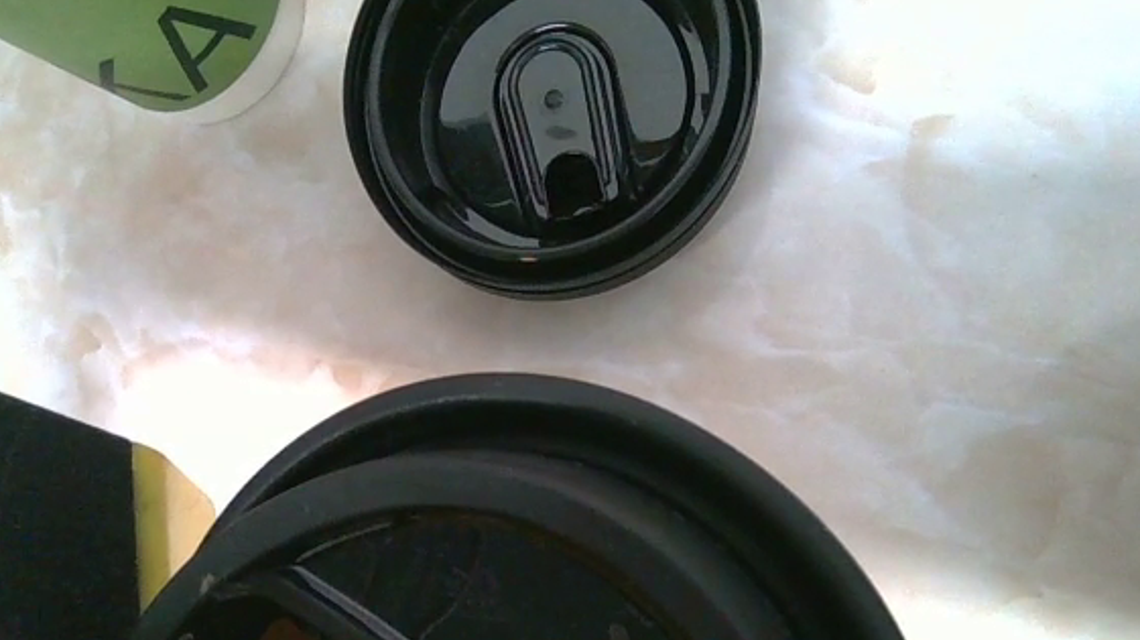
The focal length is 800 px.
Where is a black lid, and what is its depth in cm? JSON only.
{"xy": [551, 92], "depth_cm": 18.2}
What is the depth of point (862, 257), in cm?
17.6
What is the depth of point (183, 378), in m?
0.237
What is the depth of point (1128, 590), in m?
0.154
